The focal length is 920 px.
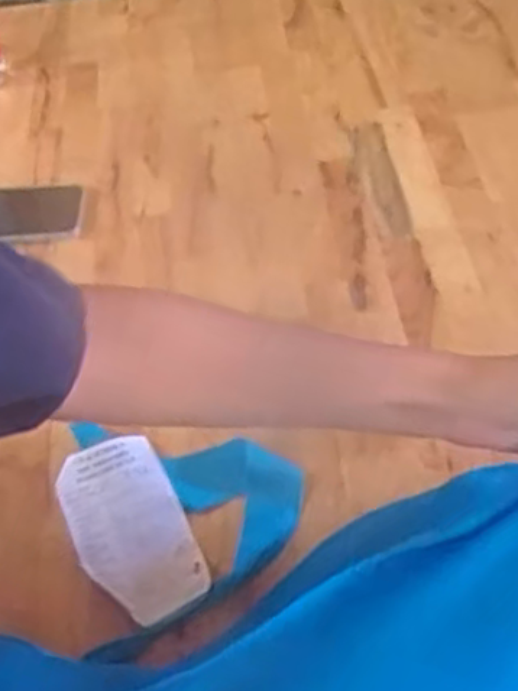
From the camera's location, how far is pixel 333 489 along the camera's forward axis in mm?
697

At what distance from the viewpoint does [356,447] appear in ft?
2.26

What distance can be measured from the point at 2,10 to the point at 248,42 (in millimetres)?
332

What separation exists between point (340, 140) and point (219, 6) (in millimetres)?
296

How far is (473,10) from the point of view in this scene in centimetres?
108.3

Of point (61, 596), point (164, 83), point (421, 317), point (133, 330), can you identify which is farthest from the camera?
point (164, 83)

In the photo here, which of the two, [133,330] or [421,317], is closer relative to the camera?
[133,330]

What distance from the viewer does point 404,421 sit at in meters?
0.57

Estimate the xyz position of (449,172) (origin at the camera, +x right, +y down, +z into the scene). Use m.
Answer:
(0.184, -0.168, 0.895)

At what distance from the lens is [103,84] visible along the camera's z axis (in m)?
1.03

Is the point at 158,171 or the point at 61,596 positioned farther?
the point at 158,171

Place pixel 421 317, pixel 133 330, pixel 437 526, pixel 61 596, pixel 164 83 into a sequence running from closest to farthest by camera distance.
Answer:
pixel 133 330, pixel 437 526, pixel 61 596, pixel 421 317, pixel 164 83

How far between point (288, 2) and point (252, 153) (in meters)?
0.28

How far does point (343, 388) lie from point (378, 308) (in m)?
0.26

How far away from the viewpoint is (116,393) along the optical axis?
509mm

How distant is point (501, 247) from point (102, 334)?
17.85 inches

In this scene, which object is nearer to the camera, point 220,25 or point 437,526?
point 437,526

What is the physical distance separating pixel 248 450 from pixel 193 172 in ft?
1.14

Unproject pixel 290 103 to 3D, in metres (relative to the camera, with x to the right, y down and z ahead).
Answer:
(0.035, -0.267, 1.000)

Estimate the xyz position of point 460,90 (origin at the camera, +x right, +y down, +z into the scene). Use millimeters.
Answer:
(217, -275, 989)

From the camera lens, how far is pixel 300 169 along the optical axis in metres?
0.93

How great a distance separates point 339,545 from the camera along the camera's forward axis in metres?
0.62

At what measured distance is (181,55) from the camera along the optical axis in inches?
40.78
